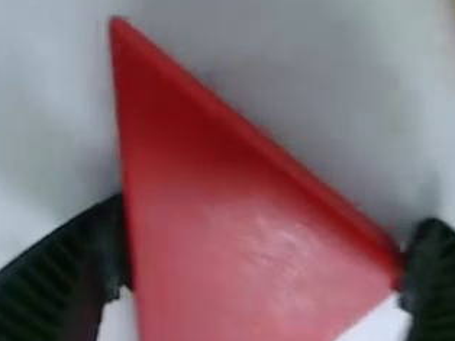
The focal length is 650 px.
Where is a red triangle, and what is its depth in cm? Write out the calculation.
Location: (257, 264)
Edges: (130, 241), (364, 216)
Span in pixels = √((364 − 130)² + (241 − 216)²) = 235 px
True span ≈ 4.5 cm
Depth = focal length × true span ÷ span in pixels = 650 × 4.5 ÷ 235 = 12.4 cm
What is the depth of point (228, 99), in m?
0.120
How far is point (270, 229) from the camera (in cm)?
12.1
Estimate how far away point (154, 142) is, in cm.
11.6
